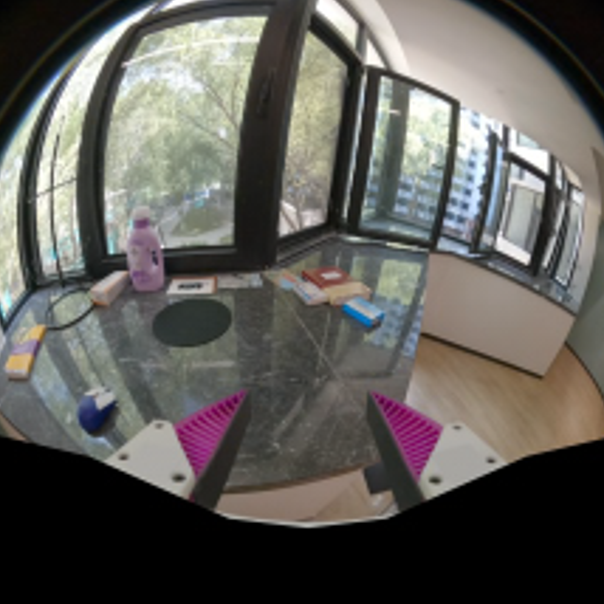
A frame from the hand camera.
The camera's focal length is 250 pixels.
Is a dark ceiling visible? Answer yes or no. No
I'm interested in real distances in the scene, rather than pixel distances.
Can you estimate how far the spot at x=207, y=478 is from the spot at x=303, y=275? 82.4 cm
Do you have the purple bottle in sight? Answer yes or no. Yes
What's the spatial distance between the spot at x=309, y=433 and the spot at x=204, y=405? 18.9 cm
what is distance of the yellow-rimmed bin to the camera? I don't see any yellow-rimmed bin in this image.
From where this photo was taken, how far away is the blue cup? The camera can't see the blue cup from here.
